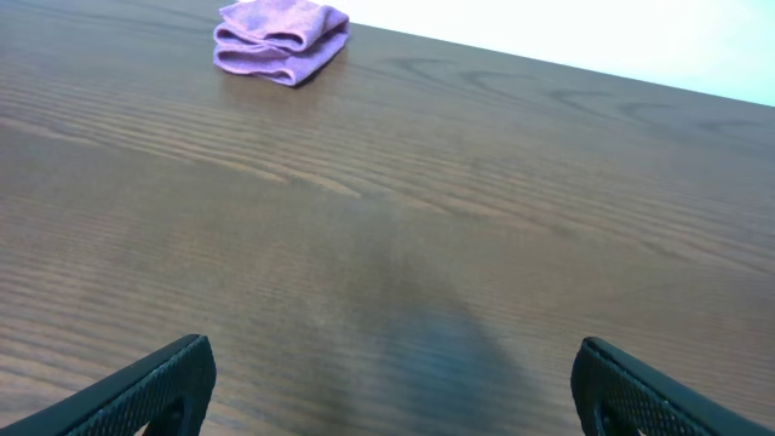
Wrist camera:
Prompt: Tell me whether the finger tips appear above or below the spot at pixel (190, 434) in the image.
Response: The finger tips appear above the spot at pixel (190, 434) in the image.

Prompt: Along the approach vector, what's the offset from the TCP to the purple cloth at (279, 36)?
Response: Around 14.9 inches forward.

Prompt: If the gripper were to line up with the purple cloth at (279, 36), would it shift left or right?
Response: Should be left.

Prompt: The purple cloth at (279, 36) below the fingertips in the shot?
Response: No.

